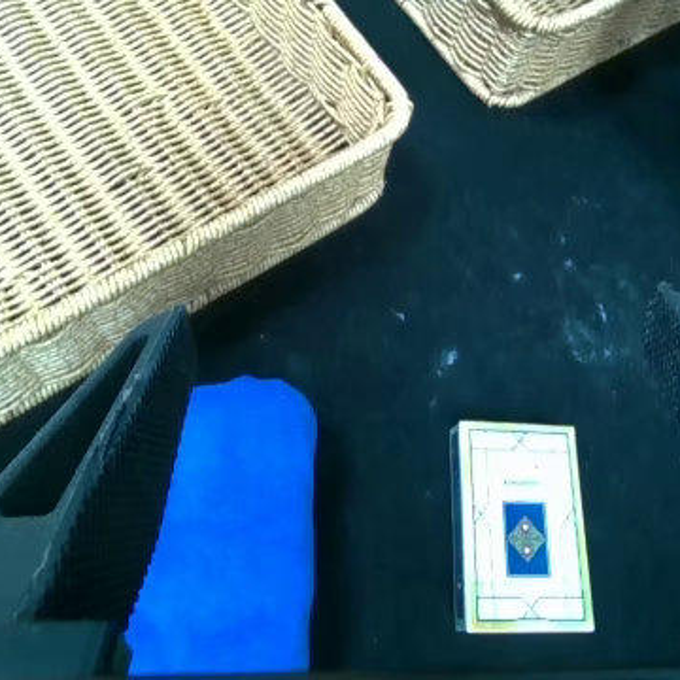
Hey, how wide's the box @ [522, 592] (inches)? 2.5 inches
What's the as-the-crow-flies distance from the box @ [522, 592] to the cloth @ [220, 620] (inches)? 5.3 inches
